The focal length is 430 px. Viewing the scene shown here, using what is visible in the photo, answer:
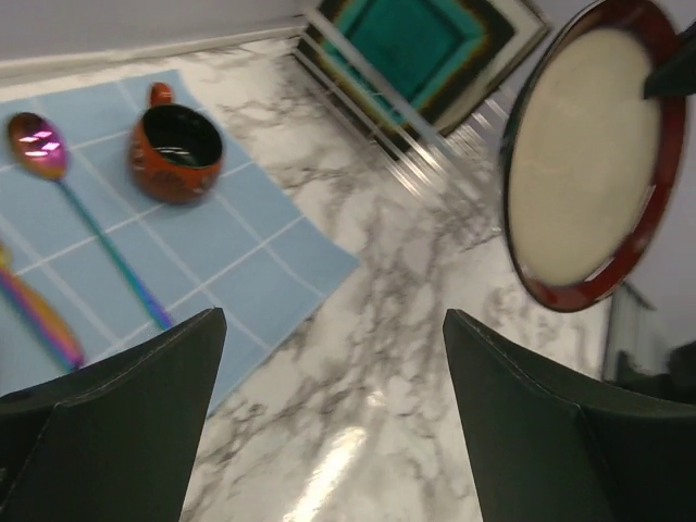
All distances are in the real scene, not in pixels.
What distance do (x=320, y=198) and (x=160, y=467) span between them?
42.5 cm

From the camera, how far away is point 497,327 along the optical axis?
0.569 meters

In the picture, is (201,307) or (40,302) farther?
(201,307)

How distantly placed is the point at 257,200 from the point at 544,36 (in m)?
0.463

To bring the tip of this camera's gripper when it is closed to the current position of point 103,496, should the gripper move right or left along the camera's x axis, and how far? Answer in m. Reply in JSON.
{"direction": "left", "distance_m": 0.040}

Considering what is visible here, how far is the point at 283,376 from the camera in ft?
1.210

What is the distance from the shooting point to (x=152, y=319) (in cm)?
33.1

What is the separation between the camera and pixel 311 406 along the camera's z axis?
37.0cm

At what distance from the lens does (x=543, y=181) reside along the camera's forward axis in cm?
28.3

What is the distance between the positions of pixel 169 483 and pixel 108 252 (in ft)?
0.929

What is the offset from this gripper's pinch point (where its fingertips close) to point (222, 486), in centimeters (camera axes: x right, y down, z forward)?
(-8.6, 13.9, 15.3)

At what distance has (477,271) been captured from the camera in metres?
0.608

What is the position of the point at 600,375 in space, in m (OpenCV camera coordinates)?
(0.386, 0.169, 0.652)

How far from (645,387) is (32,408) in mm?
746

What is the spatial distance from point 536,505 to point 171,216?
37.6 centimetres

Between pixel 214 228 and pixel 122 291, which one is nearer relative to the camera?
pixel 122 291

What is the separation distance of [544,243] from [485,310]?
0.959ft

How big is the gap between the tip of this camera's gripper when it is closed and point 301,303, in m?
0.268

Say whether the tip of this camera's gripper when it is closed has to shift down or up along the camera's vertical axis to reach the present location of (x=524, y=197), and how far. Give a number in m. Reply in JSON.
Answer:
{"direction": "up", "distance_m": 0.063}

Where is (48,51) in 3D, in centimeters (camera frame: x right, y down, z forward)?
(-29.1, -20.6, 40.5)

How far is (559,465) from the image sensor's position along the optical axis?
68mm

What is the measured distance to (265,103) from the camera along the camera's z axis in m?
0.539

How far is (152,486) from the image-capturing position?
0.321 feet

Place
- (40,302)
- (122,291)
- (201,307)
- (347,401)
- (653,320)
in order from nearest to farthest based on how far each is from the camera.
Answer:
(40,302), (122,291), (201,307), (347,401), (653,320)

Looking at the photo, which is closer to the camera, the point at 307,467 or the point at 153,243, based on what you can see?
the point at 307,467

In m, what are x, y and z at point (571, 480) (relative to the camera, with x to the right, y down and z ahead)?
(0.034, 0.033, 0.065)

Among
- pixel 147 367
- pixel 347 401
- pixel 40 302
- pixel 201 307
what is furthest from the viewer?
pixel 347 401
